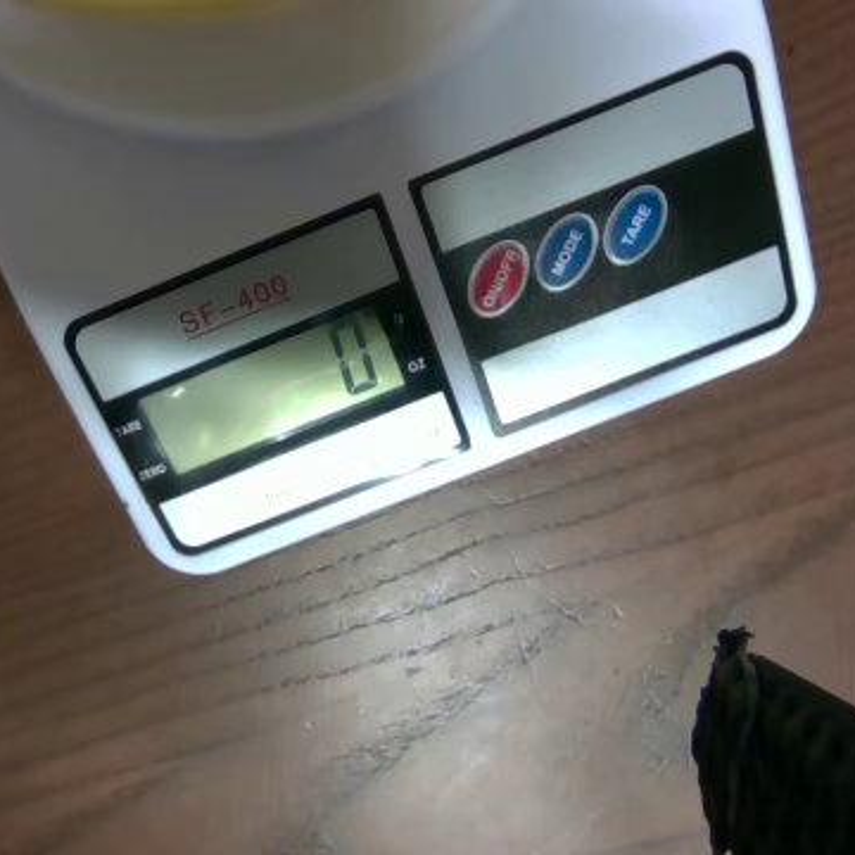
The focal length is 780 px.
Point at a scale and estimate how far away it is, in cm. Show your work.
Pixel: (362, 283)
Edges: (10, 287), (813, 287)
Size in the image = 813 - 10 = 803 px
True size ≈ 16.2 cm
Distance from the camera = focal length × true size / size in the image = 780 × 16.2 / 803 = 15.7 cm
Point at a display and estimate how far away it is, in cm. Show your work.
Pixel: (328, 369)
Edges: (159, 439), (390, 345)
Size in the image = √((390 - 159)² + (439 - 345)²) = 249 px
True size ≈ 5.1 cm
Distance from the camera = focal length × true size / size in the image = 780 × 5.1 / 249 = 16.0 cm
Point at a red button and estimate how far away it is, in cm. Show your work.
Pixel: (497, 276)
Edges: (499, 243), (499, 314)
Size in the image = 314 - 243 = 71 px
True size ≈ 1.4 cm
Distance from the camera = focal length × true size / size in the image = 780 × 1.4 / 71 = 15.4 cm
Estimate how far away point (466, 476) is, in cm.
18.2
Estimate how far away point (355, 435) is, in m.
0.16
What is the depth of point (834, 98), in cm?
16.5
